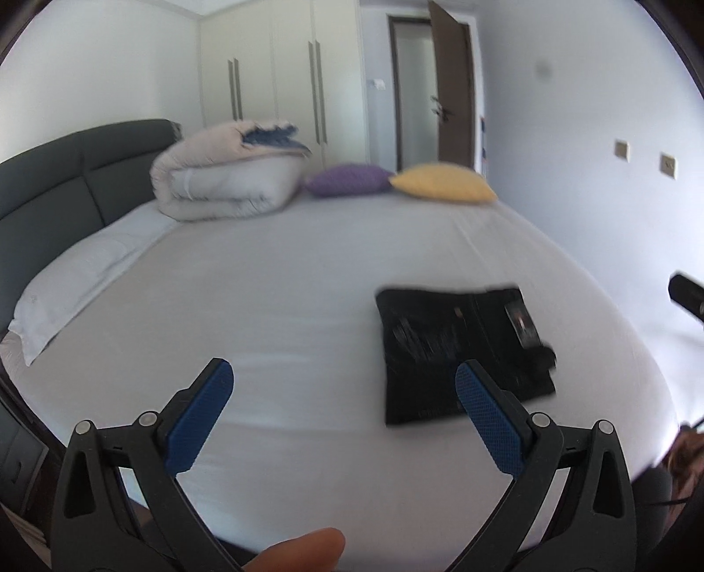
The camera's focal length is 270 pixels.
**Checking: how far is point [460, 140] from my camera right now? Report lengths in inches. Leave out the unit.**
86.4

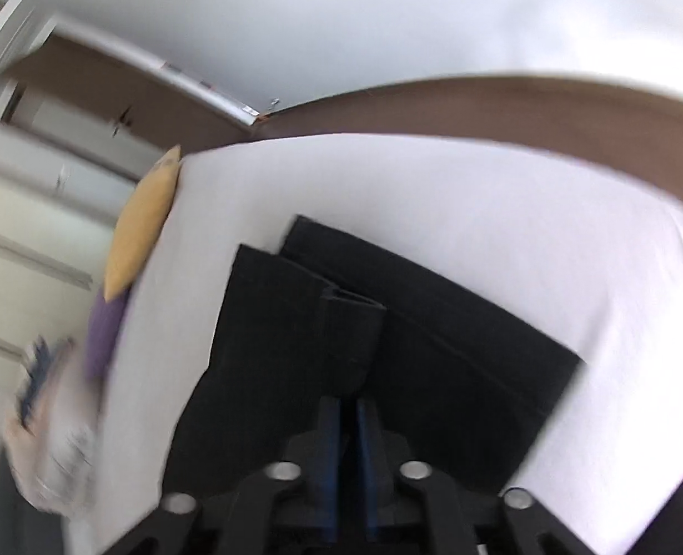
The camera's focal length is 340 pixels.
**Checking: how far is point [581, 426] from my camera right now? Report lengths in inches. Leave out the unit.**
3.6

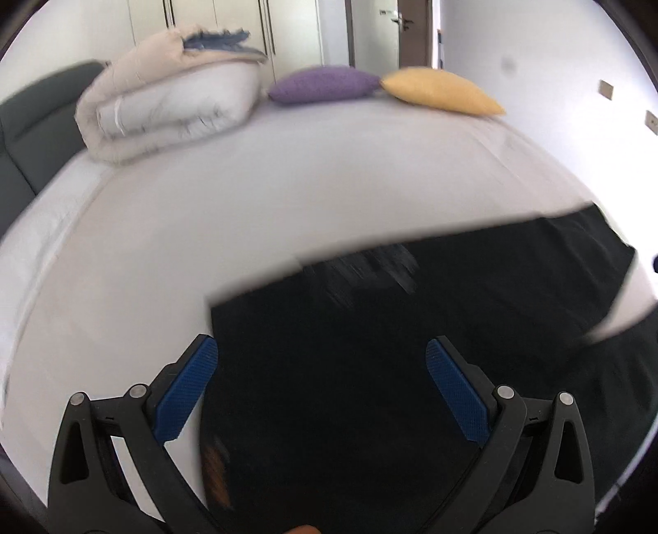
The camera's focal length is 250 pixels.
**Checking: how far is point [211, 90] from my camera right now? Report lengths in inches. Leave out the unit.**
25.3

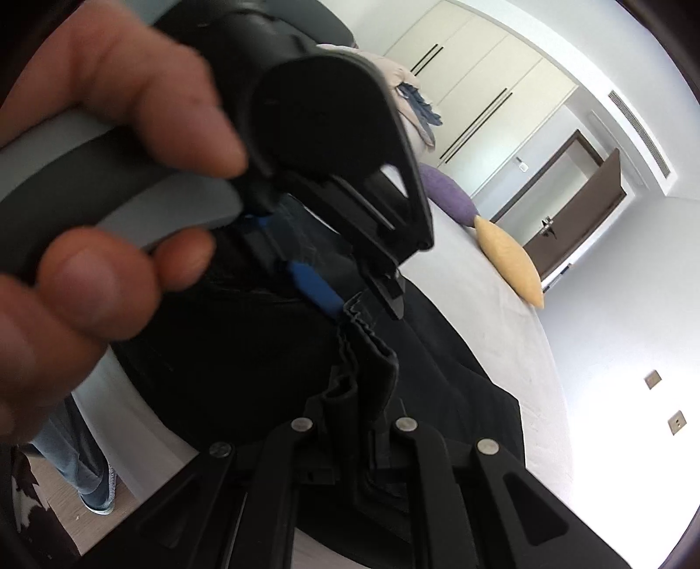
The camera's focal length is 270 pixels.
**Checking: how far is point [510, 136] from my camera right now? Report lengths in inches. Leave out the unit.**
82.5

